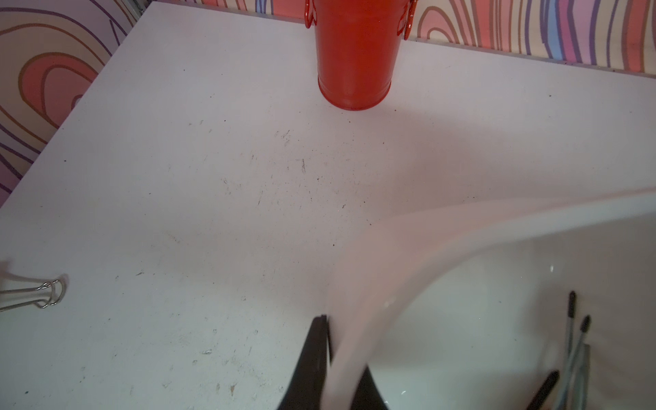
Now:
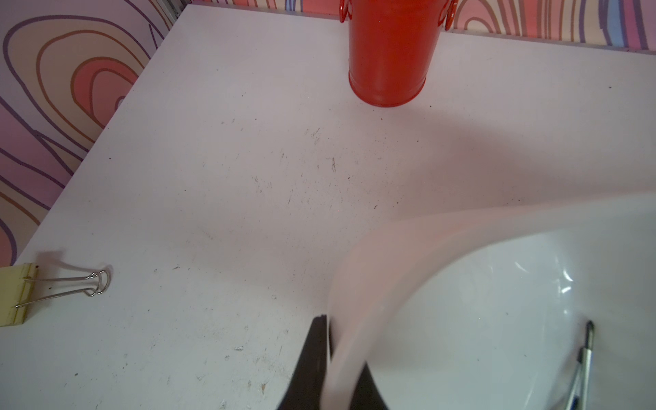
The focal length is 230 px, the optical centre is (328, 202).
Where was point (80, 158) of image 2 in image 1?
[30, 160]
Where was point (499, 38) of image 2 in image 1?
[458, 47]
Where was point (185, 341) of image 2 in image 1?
[149, 348]
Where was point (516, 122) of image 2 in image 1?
[472, 125]
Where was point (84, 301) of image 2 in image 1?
[34, 314]
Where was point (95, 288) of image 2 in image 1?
[48, 299]
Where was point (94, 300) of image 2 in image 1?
[46, 311]
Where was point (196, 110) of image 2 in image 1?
[162, 111]
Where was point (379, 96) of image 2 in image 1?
[347, 100]
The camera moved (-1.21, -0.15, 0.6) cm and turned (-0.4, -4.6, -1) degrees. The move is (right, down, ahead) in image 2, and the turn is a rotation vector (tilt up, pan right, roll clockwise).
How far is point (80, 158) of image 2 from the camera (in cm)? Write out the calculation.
Same point in image 1: (30, 160)
Lens distortion: small
Corrected for the turn = (30, 160) rotated by (0.4, 4.6, 1) degrees = (75, 158)
Parallax in x = 75 - 80 = -5 px, too small to triangulate
Estimated depth ≈ 33.3 cm
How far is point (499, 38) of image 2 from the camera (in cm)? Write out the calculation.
Same point in image 1: (458, 47)
Lens distortion: small, but non-square pixels can throw off triangulation
Estimated depth ≈ 28.6 cm
